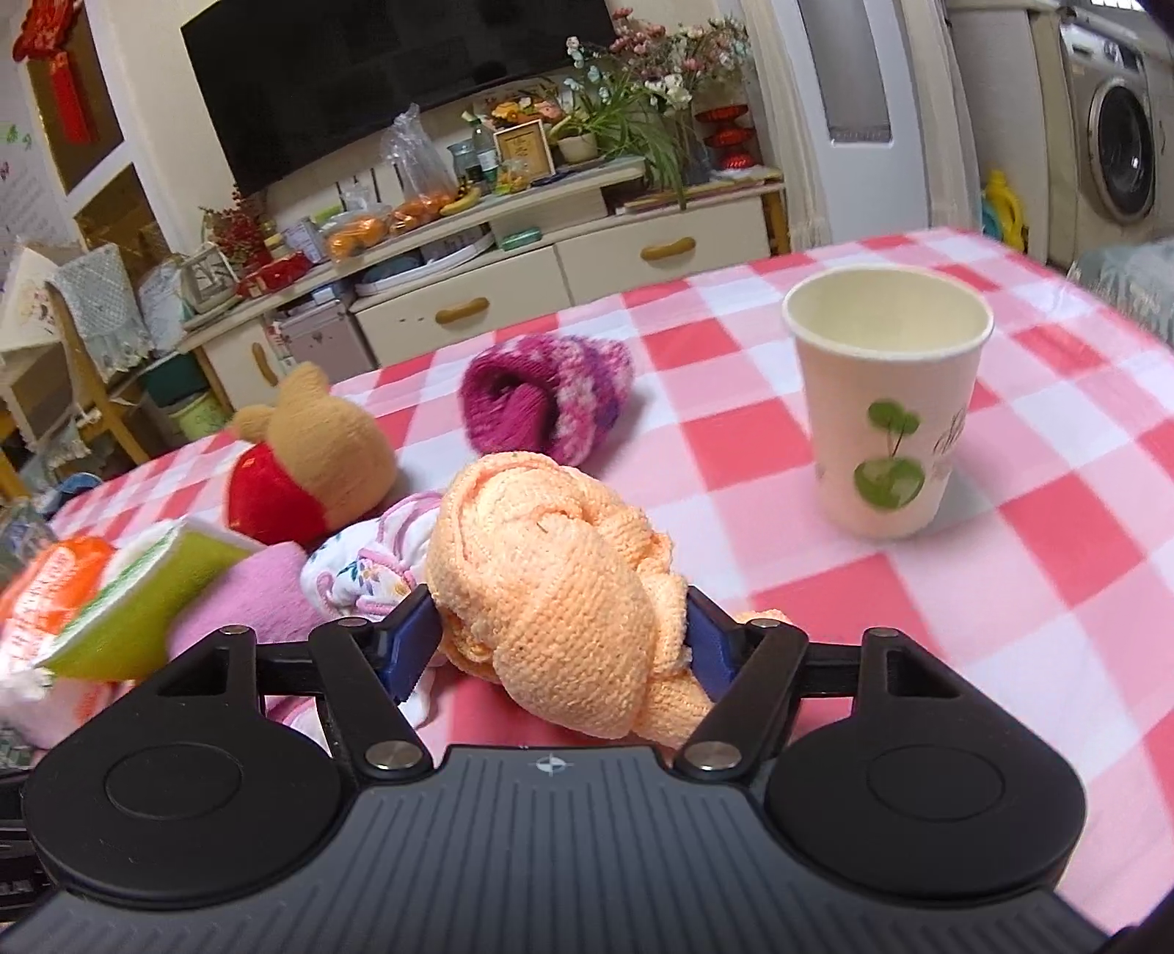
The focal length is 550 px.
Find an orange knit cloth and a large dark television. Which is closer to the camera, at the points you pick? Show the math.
Orange knit cloth: at (556, 591), depth ≈ 11.3 cm
Large dark television: at (295, 78), depth ≈ 115.2 cm
Compare the depths: 11.3 < 115.2
Closer to the camera: orange knit cloth
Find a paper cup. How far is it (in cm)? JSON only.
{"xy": [919, 329], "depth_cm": 16.3}
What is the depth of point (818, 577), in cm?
17.7
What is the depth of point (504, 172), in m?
1.23
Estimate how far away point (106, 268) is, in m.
1.28
